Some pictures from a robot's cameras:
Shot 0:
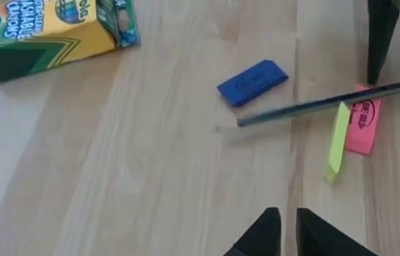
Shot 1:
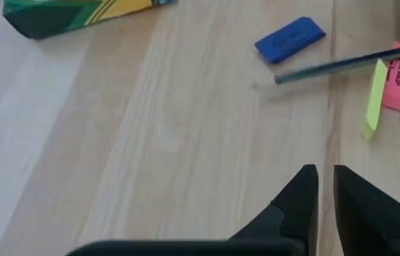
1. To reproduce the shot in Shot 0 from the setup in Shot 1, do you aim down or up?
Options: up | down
up
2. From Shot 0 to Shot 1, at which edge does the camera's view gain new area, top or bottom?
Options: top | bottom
bottom
